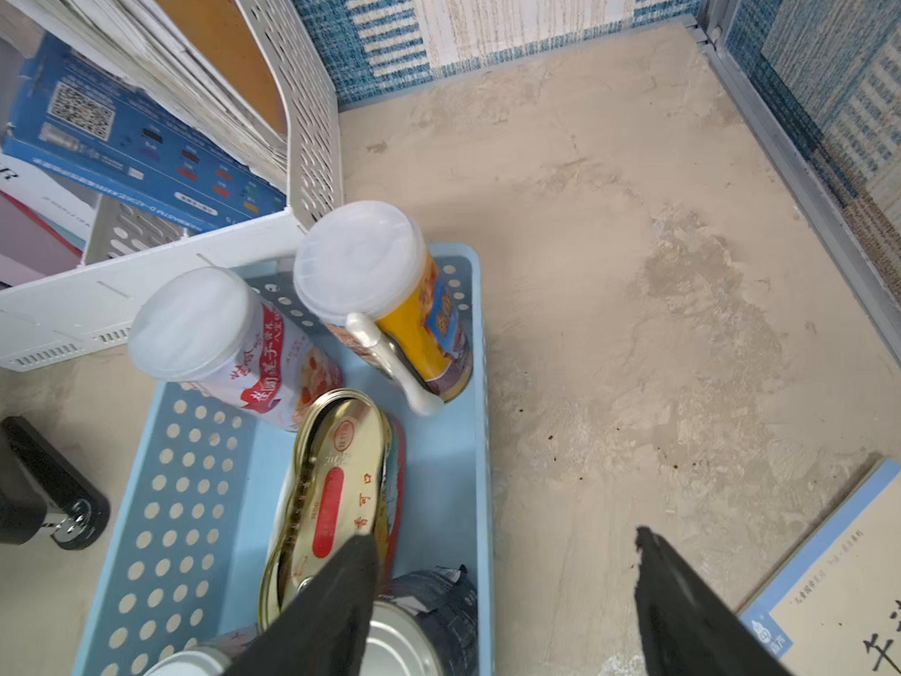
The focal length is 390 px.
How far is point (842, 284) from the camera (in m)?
0.314
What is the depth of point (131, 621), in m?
0.217
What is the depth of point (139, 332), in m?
0.216
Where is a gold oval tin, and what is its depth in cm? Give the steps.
Pixel: (349, 447)
Opposite edges: (287, 505), (396, 532)
Size in the image = √((396 − 287)² + (532 − 505)²) = 112 px
Actual size ≈ 7.3 cm
Distance = focal length × actual size / size in the image = 390 × 7.3 / 112 = 25.4 cm
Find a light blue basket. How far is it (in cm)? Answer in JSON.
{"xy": [177, 590], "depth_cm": 24.3}
